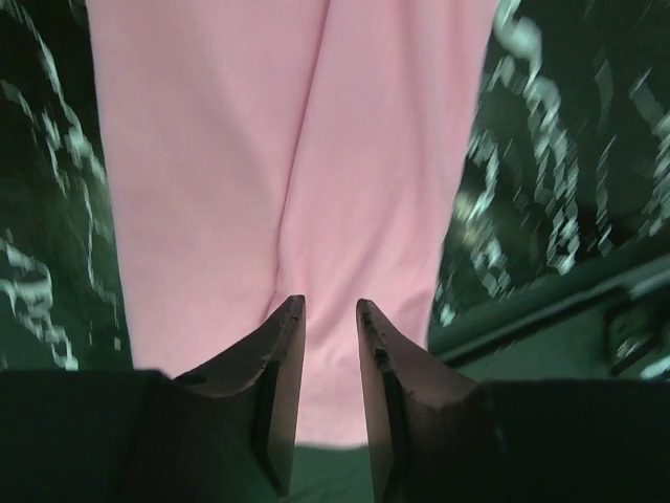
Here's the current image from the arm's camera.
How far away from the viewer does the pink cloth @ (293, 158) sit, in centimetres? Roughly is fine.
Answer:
It's about 24 cm away.
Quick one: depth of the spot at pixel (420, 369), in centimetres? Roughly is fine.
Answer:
The spot at pixel (420, 369) sits about 8 cm away.
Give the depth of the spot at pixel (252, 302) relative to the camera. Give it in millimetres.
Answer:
260 mm from the camera.
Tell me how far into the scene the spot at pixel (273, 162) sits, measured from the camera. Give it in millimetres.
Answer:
Somewhere near 235 mm.
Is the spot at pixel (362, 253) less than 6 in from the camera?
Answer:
no
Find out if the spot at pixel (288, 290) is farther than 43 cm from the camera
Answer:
no
